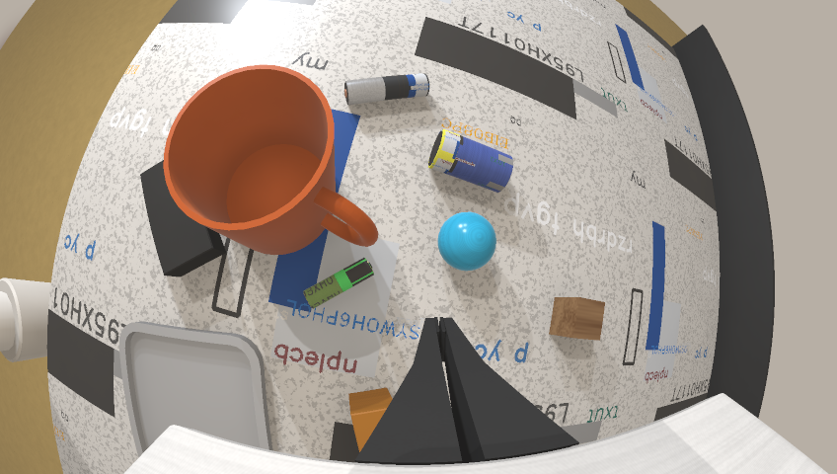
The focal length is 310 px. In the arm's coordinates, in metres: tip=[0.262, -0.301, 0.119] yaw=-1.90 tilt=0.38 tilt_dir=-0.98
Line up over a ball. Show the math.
Ball: pixel (467, 241)
Spot straight below the gripper: (403, 316)
Offset right in the picture: about 0.035 m
Offset up in the picture: about 0.052 m
Picture right, in the arm's axes = (cos(yaw), sin(yaw)) = (cos(-1.90), sin(-1.90)) = (-0.323, -0.946)
Picture up, in the arm's axes = (-sin(yaw), cos(yaw)) = (0.946, -0.323)
Move = offset right * picture right + offset up * picture up = 0.035 * (-0.323, -0.946) + 0.052 * (0.946, -0.323) = (0.038, -0.050) m
New position = tip + move = (0.262, -0.301) + (0.038, -0.050) = (0.300, -0.351) m
Length of the move = sqrt(0.038^2 + (-0.050)^2) = 0.063 m
Lined up to begin with (within 0.02 m)? 0.063 >= 0.02, so no
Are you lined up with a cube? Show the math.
Cube: pixel (576, 318)
Spot straight below the gripper: (403, 316)
Offset right in the picture: about 0.136 m
Offset up in the picture: about -0.008 m
Picture right, in the arm's axes = (cos(yaw), sin(yaw)) = (cos(-1.90), sin(-1.90)) = (-0.323, -0.946)
Picture up, in the arm's axes = (-sin(yaw), cos(yaw)) = (0.946, -0.323)
Move = offset right * picture right + offset up * picture up = 0.136 * (-0.323, -0.946) + (-0.008) * (0.946, -0.323) = (-0.051, -0.126) m
New position = tip + move = (0.262, -0.301) + (-0.051, -0.126) = (0.211, -0.427) m
Length of the move = sqrt((-0.051)^2 + (-0.126)^2) = 0.136 m
Lined up (within 0.02 m)? 0.136 >= 0.02, so no
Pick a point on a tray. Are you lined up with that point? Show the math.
Tray: pixel (193, 383)
Spot straight below the gripper: (403, 316)
Offset right in the picture: about -0.164 m
Offset up in the picture: about -0.058 m
Picture right, in the arm's axes = (cos(yaw), sin(yaw)) = (cos(-1.90), sin(-1.90)) = (-0.323, -0.946)
Picture up, in the arm's axes = (-sin(yaw), cos(yaw)) = (0.946, -0.323)
Move = offset right * picture right + offset up * picture up = -0.164 * (-0.323, -0.946) + (-0.058) * (0.946, -0.323) = (-0.002, 0.174) m
New position = tip + move = (0.262, -0.301) + (-0.002, 0.174) = (0.260, -0.127) m
Length of the move = sqrt((-0.002)^2 + 0.174^2) = 0.174 m
Lined up (within 0.02 m)? 0.174 >= 0.02, so no
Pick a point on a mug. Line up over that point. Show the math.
Mug: pixel (261, 162)
Spot straight below the gripper: (403, 316)
Offset right in the picture: about -0.113 m
Offset up in the picture: about 0.114 m
Picture right, in the arm's axes = (cos(yaw), sin(yaw)) = (cos(-1.90), sin(-1.90)) = (-0.323, -0.946)
Picture up, in the arm's axes = (-sin(yaw), cos(yaw)) = (0.946, -0.323)
Move = offset right * picture right + offset up * picture up = -0.113 * (-0.323, -0.946) + 0.114 * (0.946, -0.323) = (0.144, 0.070) m
New position = tip + move = (0.262, -0.301) + (0.144, 0.070) = (0.406, -0.231) m
Length of the move = sqrt(0.144^2 + 0.070^2) = 0.160 m
Lined up to begin with (within 0.02 m)? 0.160 >= 0.02, so no
